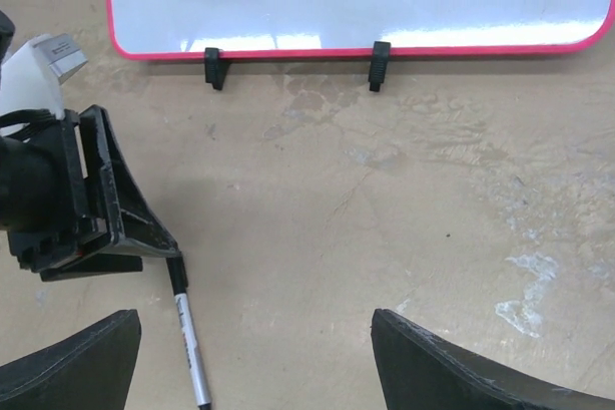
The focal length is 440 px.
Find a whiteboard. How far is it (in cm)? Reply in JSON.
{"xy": [160, 29], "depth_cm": 40.7}
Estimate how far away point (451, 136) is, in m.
0.350
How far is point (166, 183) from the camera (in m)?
0.415
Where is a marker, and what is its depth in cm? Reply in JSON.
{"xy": [195, 361], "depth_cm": 35.7}
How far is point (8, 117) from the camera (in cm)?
27.5
